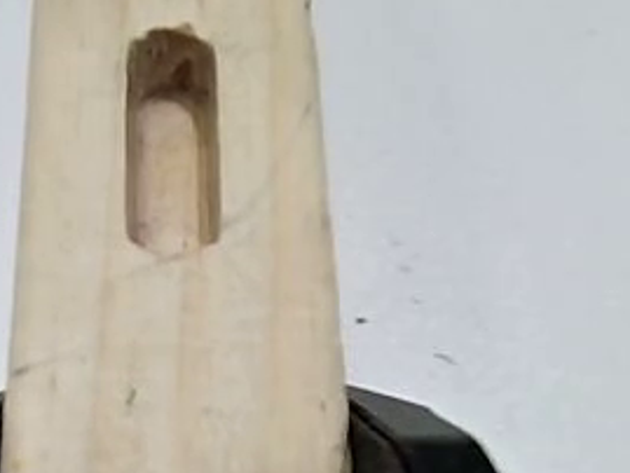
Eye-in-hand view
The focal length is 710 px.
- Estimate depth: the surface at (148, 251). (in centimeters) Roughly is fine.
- 8 cm.
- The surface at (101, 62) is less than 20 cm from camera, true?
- Yes.
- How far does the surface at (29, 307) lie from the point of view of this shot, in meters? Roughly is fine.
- 0.08 m.
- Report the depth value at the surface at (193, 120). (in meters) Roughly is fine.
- 0.10 m.
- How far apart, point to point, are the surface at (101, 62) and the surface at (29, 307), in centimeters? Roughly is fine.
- 4 cm.
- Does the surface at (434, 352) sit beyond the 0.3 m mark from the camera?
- No.
